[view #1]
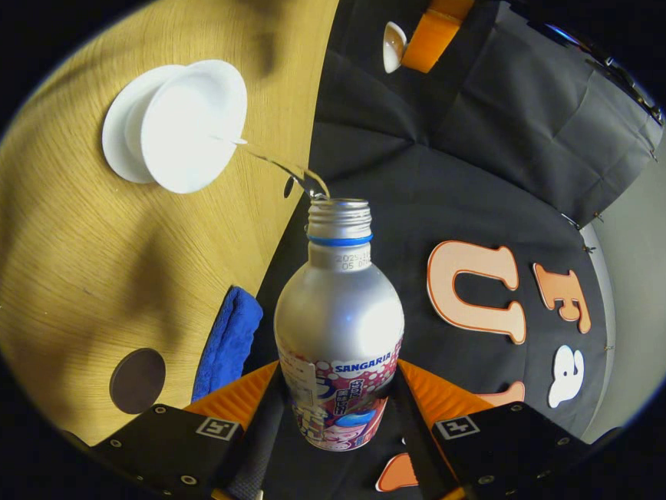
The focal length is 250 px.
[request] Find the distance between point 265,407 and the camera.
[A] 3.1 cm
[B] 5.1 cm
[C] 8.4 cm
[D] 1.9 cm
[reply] C
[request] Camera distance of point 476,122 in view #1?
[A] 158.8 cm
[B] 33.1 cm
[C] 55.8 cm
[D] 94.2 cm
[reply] C
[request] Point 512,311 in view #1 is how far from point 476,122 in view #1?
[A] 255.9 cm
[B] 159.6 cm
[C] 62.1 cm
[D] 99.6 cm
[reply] C
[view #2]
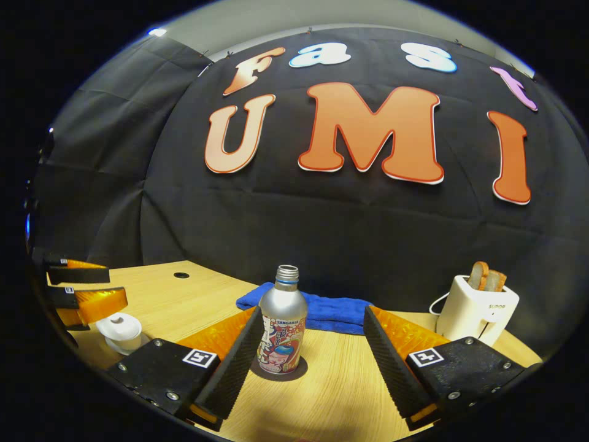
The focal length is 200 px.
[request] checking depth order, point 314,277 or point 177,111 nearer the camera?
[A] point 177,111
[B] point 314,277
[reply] B
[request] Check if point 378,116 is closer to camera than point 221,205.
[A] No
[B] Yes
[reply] B
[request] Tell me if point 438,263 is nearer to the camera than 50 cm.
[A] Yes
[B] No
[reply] A
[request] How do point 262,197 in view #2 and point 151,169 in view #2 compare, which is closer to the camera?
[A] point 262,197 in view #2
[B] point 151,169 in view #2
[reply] A
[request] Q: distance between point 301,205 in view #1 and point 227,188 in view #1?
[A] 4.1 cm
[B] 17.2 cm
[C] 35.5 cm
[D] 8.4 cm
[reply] C
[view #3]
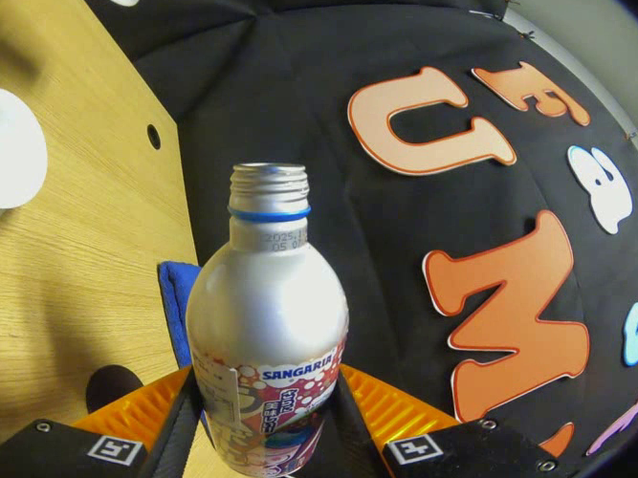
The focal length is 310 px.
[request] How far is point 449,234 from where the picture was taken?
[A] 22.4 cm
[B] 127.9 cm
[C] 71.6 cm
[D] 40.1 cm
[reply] D
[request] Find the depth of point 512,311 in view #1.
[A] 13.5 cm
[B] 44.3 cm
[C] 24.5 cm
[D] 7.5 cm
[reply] B
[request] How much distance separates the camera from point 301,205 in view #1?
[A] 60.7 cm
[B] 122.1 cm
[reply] A
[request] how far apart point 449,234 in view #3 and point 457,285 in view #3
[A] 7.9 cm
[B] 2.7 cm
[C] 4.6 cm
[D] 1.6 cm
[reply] A
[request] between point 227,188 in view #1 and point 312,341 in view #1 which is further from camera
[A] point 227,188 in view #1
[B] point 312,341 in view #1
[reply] A
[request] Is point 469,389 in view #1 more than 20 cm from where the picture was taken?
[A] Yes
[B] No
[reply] A
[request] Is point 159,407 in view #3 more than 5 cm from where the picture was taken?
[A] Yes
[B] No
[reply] A
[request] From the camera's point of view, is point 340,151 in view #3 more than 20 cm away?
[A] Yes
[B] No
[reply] A
